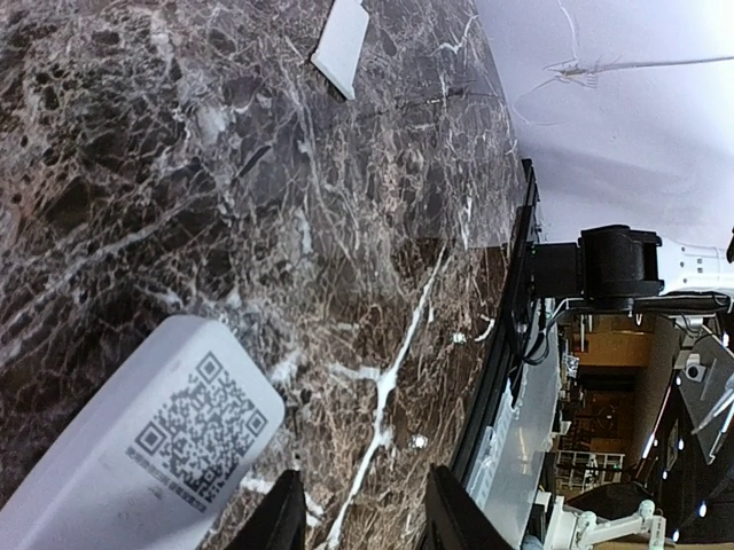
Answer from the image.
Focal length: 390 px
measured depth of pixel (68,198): 0.070 m.
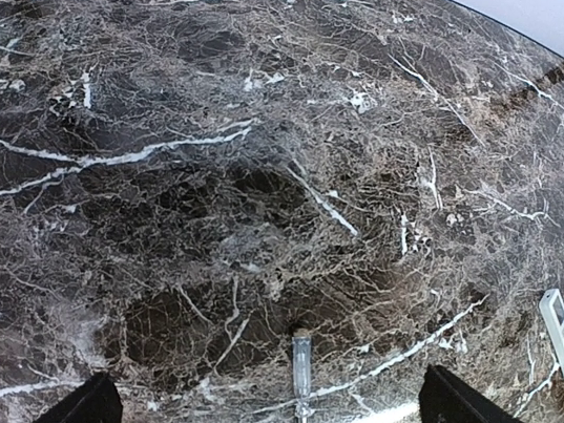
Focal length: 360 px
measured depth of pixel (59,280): 0.230 m.
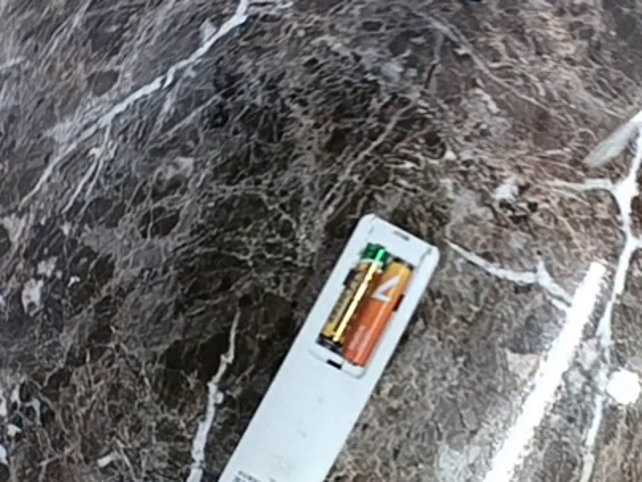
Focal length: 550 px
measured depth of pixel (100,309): 0.227 m.
